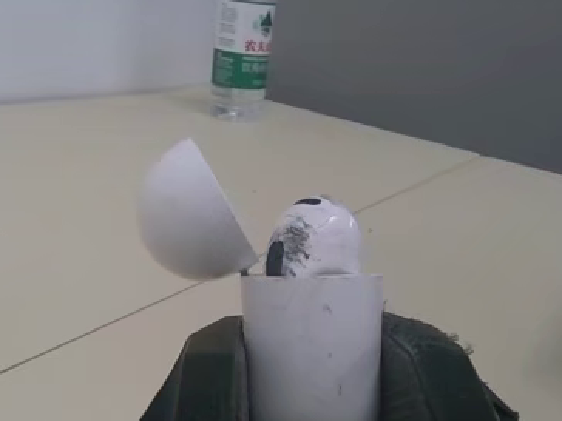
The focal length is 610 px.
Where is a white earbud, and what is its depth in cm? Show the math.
Pixel: (315, 239)
Edge pixels: (272, 236), (360, 236)
Apparent size = 360 - 272 = 88 px
Actual size: about 1.2 cm
Distance from the camera = focal length * actual size / apparent size = 610 * 1.2 / 88 = 8.3 cm
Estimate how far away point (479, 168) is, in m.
0.631
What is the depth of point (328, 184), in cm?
50.9
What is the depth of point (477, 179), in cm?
58.3
